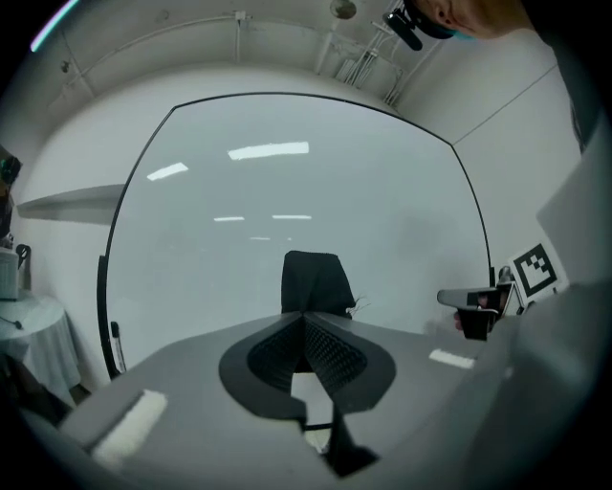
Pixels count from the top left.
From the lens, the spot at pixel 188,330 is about 19 cm away.
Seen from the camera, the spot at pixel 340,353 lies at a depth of 7 cm.
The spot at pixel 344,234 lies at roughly 25 cm from the camera.
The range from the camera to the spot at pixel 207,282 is 21 cm.
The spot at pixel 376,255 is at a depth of 25 cm.
